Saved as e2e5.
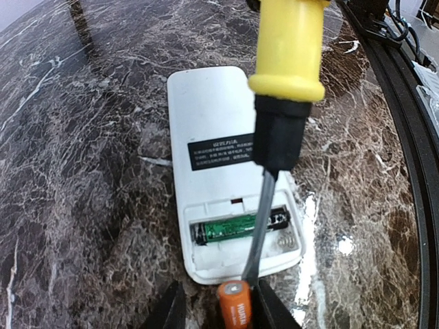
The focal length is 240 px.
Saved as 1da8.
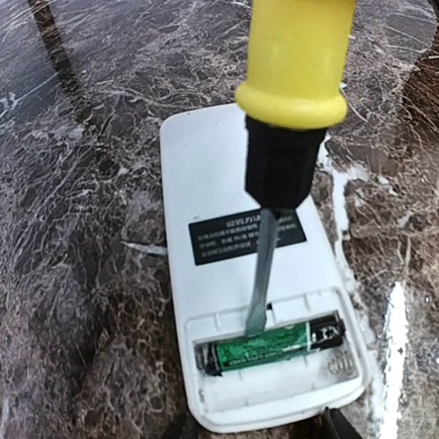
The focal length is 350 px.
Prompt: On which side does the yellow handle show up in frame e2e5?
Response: Right.

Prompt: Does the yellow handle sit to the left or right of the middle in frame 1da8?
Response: Right.

